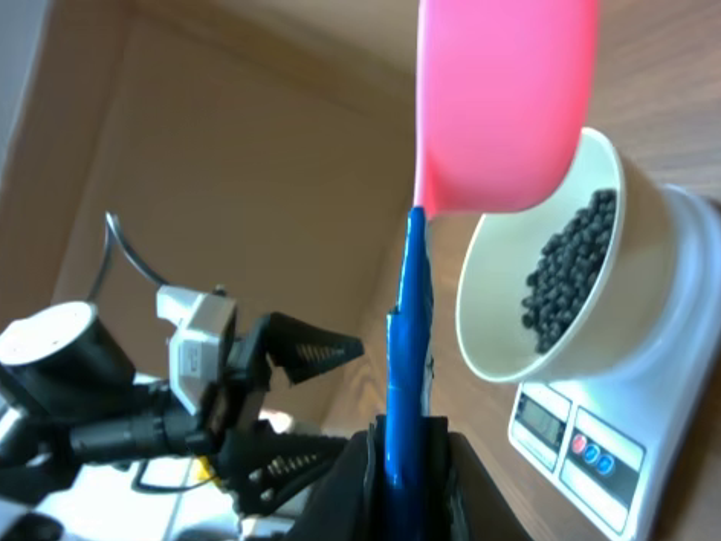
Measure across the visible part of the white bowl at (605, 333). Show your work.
Real span: about 16.0 cm
Edge pixels: (466, 361), (660, 193)
Span in the image = sqrt((660 - 466)^2 + (361 - 193)^2) = 257 px
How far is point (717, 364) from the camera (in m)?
0.281
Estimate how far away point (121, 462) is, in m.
0.345
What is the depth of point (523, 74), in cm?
10.9
